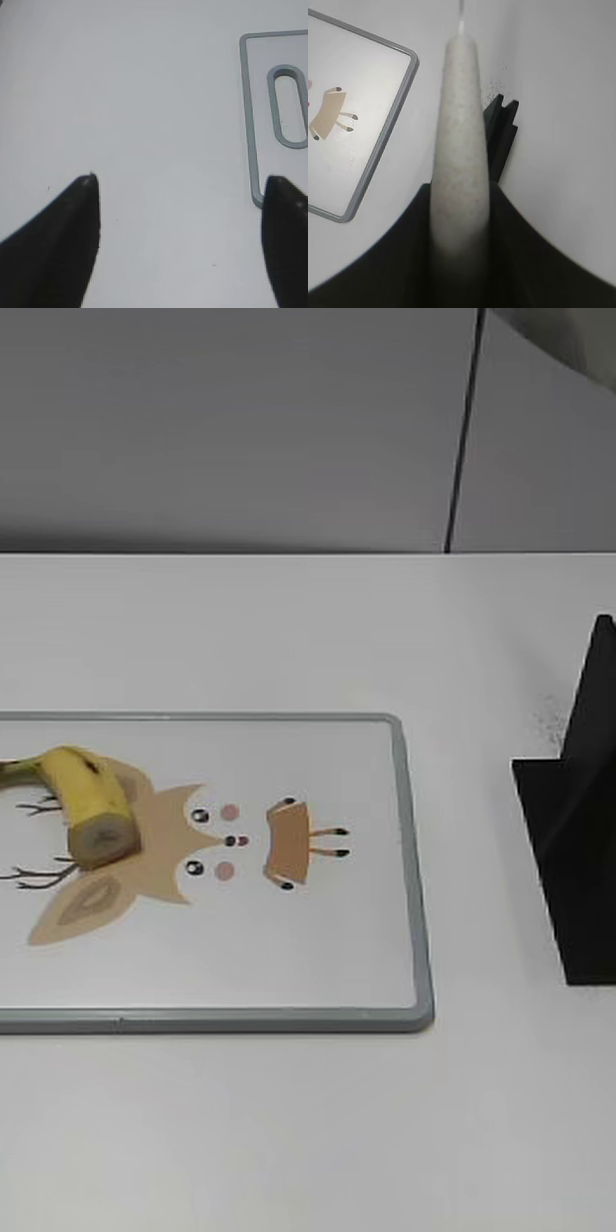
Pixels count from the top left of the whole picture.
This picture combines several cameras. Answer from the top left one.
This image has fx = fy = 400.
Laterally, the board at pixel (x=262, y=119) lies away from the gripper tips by 0.09 meters to the right.
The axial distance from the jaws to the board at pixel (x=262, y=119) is 0.29 meters.
